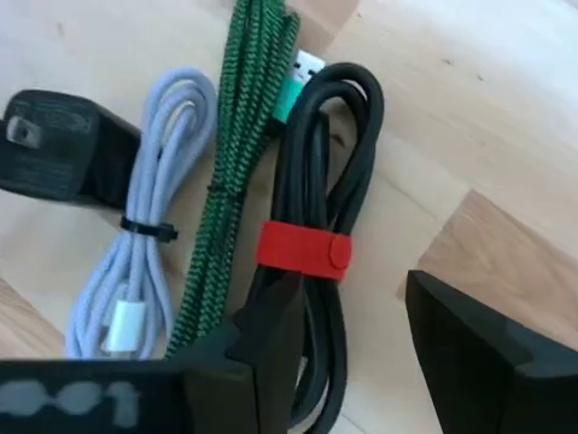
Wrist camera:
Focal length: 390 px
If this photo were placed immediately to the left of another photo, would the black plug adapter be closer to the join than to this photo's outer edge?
No
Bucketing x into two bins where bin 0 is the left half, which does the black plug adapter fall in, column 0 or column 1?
Column 0
